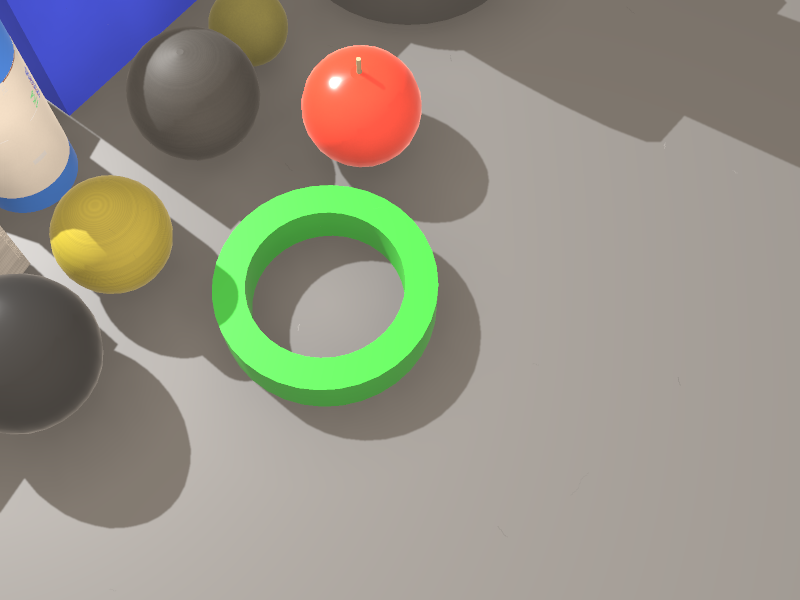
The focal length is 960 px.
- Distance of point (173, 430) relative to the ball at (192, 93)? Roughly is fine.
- About 16 centimetres.
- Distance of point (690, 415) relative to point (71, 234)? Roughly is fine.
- About 30 centimetres.
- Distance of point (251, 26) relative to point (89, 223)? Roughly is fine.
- About 14 centimetres.
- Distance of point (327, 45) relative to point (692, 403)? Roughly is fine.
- About 28 centimetres.
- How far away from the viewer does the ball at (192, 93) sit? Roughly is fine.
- About 46 centimetres.
